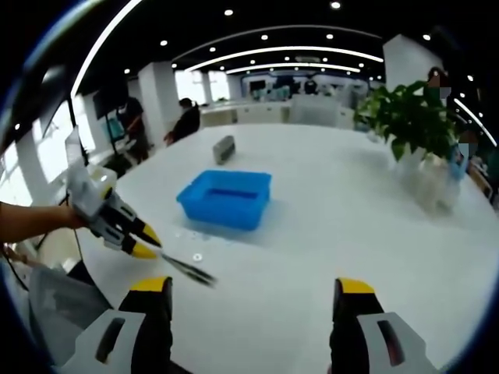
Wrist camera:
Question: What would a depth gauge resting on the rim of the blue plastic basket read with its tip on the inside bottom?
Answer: 5.1 centimeters.

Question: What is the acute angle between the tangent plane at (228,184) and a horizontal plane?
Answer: 79°.

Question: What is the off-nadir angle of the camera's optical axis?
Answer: 57°.

